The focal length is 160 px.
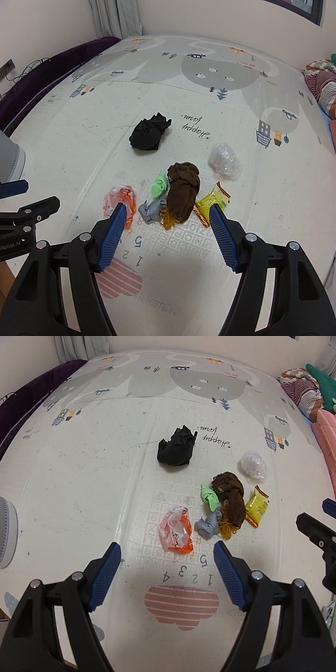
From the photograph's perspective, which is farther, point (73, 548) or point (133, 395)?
point (133, 395)

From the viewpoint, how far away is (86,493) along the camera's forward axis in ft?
1.19

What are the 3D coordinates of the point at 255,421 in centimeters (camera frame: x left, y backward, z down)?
(-32.2, -46.1, -30.3)

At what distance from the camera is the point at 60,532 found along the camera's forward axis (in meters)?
0.33

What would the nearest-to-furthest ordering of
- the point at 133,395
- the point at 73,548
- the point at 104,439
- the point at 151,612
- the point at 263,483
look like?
the point at 151,612 < the point at 73,548 < the point at 263,483 < the point at 104,439 < the point at 133,395

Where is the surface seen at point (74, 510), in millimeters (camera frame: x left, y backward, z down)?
(233, -348, 16)

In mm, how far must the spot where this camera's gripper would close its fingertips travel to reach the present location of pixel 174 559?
206

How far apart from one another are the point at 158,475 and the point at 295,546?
16.80 inches

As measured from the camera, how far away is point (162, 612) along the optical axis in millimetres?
278

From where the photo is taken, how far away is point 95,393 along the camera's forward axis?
516 millimetres

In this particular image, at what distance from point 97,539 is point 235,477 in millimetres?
348

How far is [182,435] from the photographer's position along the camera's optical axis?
35.6cm

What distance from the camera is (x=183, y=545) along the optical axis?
0.31 metres

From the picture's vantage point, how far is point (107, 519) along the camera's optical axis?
1.122ft

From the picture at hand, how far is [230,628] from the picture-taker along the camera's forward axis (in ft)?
0.85

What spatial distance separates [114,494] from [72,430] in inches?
12.77

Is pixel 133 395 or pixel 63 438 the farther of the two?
pixel 133 395

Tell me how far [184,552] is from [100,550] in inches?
7.26

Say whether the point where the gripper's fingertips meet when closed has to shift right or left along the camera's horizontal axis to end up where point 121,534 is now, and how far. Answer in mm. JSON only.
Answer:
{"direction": "left", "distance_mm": 100}

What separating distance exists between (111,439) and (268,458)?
0.48 metres

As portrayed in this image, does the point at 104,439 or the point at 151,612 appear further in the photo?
the point at 104,439

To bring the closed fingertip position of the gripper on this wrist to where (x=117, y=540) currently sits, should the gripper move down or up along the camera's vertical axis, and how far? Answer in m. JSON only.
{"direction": "down", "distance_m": 0.046}

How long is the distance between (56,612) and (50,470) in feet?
1.36

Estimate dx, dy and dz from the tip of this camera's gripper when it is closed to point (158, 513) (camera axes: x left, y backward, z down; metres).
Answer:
(0.021, -0.219, -0.013)

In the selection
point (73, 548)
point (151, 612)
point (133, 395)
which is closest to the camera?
point (151, 612)

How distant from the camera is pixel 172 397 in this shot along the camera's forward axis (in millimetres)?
488

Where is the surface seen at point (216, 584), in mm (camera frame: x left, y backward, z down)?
(-105, -301, 174)
